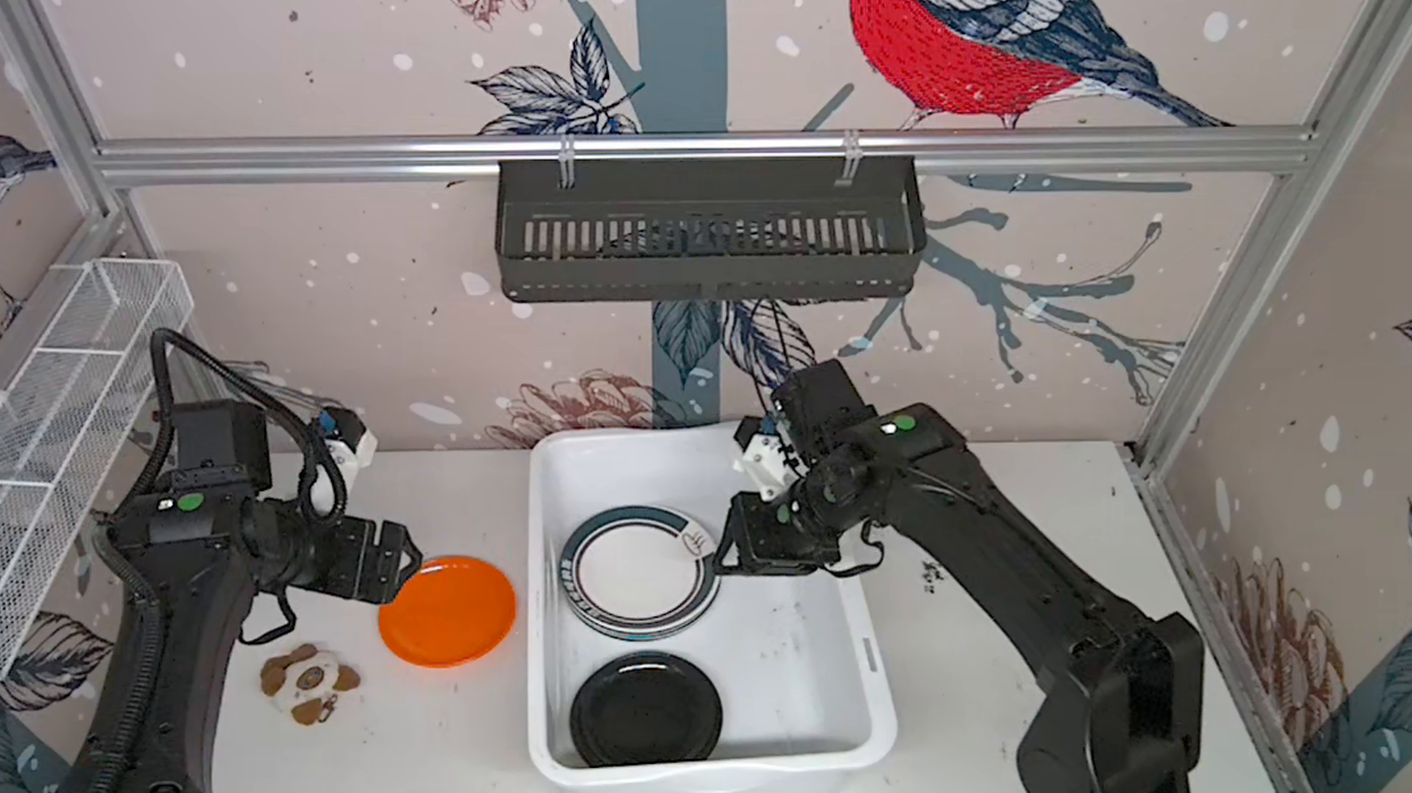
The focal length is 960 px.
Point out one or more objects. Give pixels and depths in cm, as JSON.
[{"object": "white wire mesh shelf", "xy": [104, 326], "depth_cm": 92.6}]
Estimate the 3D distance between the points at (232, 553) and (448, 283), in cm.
59.5
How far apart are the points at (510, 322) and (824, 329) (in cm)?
37.4
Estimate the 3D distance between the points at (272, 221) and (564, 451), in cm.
39.3
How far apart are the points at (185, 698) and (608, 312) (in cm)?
74.2
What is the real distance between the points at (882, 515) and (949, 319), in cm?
53.9
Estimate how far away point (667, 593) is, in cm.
106.1
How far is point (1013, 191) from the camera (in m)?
1.006
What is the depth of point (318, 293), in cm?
109.0
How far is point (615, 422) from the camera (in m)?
1.253
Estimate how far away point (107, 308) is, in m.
0.943
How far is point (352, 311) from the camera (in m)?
1.103
